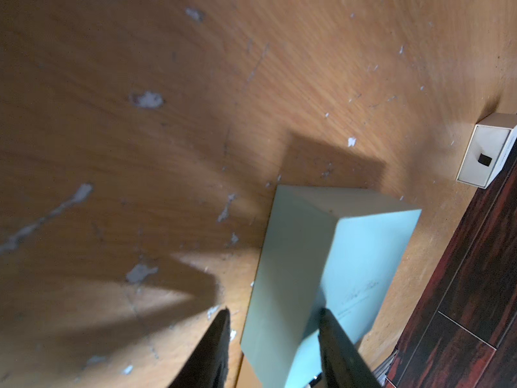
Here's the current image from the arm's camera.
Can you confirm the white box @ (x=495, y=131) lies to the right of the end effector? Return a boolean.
true
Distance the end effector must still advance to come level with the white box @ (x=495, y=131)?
22.5 centimetres
